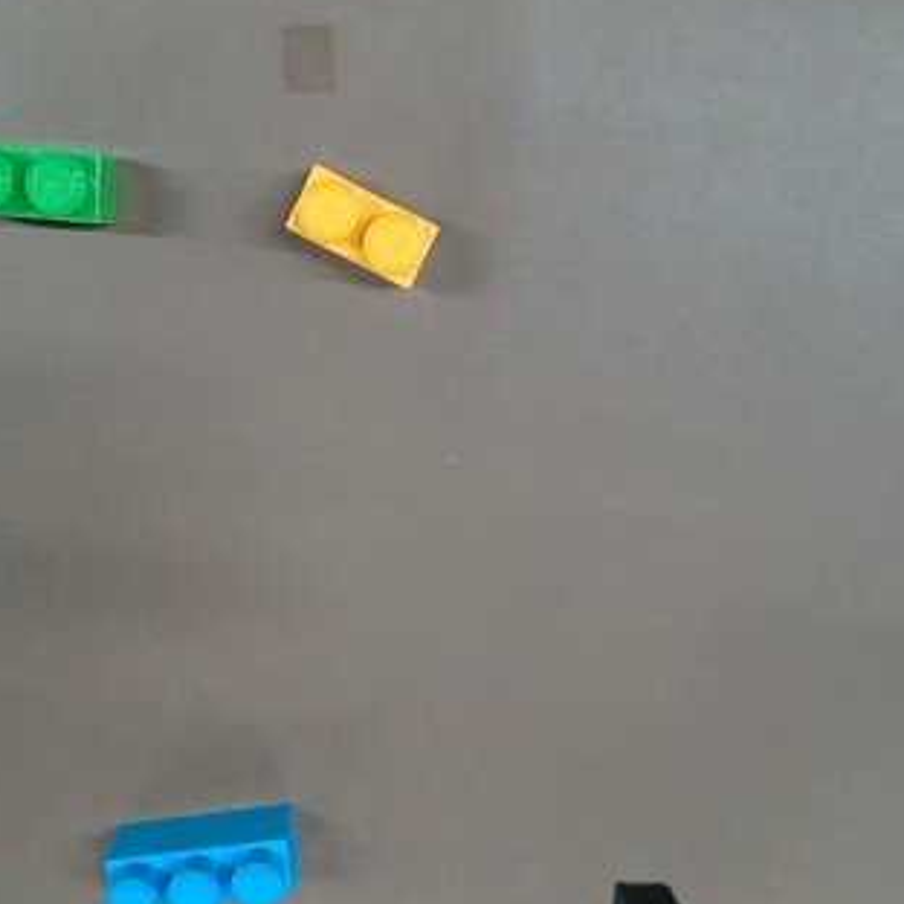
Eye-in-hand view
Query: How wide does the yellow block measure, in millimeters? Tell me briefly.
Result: 32 mm, roughly.
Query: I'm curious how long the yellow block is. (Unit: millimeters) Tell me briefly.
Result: It's 61 mm long.
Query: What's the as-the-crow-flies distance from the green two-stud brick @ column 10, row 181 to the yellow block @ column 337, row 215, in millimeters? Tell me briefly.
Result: Around 143 mm.
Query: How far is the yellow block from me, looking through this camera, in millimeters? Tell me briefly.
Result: 491 mm.
